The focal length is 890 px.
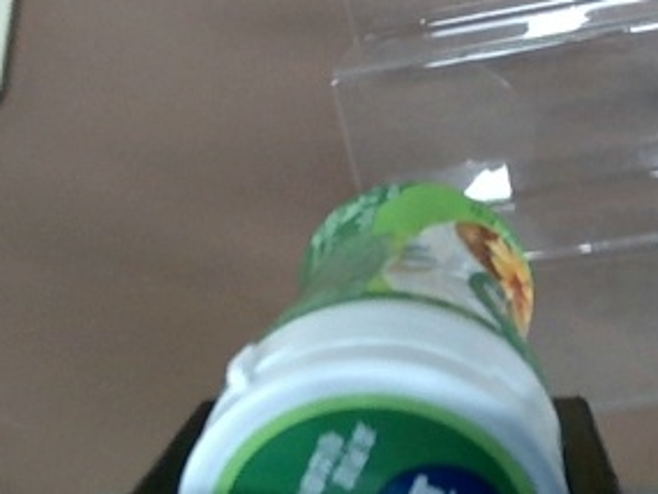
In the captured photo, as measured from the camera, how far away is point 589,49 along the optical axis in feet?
1.550

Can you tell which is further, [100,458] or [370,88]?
[100,458]

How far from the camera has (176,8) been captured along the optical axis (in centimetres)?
51.9

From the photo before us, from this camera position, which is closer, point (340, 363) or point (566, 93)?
point (340, 363)

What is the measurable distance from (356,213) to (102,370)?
0.466m

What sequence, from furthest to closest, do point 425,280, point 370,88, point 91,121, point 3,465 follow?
1. point 3,465
2. point 91,121
3. point 370,88
4. point 425,280

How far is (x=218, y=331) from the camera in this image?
603 millimetres

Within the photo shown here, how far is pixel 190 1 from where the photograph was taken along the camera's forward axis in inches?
20.27

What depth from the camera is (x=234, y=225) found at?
1.865ft

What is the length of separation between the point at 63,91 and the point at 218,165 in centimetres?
10.3

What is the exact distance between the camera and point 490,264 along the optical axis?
0.182 m

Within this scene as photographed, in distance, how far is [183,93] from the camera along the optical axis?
539 mm

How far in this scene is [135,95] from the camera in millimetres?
547

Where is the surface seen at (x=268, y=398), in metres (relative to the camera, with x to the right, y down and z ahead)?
(-0.007, 0.020, 0.123)

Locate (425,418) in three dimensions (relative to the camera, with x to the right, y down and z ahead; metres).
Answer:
(0.013, 0.022, 0.120)

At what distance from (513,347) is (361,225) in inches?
2.53

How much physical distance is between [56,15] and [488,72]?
10.12 inches
